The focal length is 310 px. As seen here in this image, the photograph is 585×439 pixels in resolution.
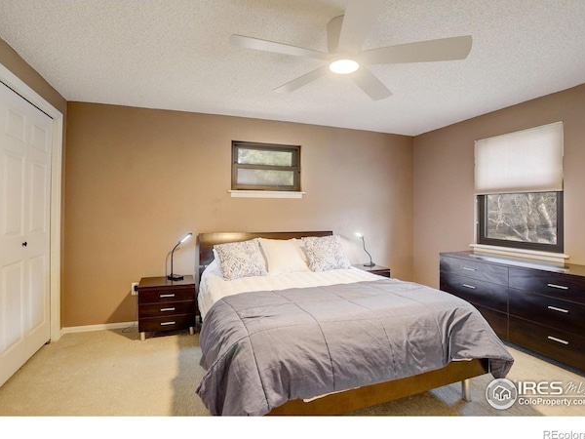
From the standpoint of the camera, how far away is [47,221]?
290 cm

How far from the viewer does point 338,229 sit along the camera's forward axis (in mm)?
4221

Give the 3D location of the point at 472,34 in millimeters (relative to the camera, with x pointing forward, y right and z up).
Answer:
(2019, 1173, 1205)

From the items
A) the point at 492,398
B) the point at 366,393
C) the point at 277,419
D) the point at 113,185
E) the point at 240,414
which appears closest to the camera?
the point at 277,419

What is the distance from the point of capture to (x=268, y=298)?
7.26ft

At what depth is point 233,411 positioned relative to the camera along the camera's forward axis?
1.46m

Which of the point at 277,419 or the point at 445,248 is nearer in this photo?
the point at 277,419

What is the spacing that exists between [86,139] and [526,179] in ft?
15.0

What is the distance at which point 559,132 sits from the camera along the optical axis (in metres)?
2.91

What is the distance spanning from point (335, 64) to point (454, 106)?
2083 mm

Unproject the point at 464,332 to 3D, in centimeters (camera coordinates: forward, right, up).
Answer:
(198, 110, -72)

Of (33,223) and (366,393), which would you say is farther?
(33,223)

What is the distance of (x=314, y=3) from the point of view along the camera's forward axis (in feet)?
5.70

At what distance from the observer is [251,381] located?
1.48 m

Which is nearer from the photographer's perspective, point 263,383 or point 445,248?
point 263,383

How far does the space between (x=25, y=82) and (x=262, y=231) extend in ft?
8.29

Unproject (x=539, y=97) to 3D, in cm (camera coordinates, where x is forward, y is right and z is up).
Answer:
(305, 243, 120)

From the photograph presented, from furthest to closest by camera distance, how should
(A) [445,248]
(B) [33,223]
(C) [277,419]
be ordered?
(A) [445,248] > (B) [33,223] > (C) [277,419]

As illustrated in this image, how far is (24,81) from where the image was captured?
238cm

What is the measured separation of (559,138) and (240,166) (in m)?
3.27

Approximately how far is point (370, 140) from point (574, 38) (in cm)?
248

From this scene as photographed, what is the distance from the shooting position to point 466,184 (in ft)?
12.6

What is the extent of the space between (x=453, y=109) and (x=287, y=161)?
201 cm
